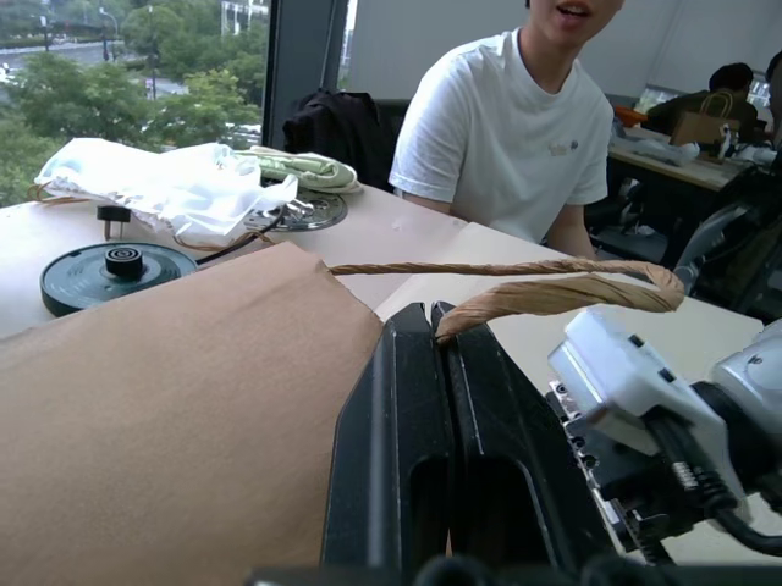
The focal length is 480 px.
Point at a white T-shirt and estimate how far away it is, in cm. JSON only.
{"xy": [512, 134], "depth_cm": 85.0}
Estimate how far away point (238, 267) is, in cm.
13.2
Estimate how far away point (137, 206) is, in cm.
50.8
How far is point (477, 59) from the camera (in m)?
0.83
